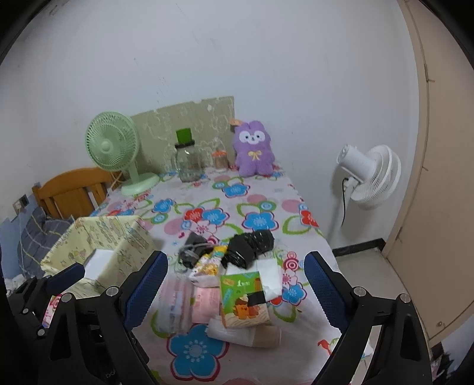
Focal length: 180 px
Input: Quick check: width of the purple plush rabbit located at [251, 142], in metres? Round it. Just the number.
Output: 0.12
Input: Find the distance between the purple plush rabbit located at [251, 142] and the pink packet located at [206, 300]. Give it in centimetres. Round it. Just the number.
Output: 51
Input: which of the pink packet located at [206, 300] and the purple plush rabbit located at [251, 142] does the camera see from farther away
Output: purple plush rabbit
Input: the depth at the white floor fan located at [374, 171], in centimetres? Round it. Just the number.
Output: 54
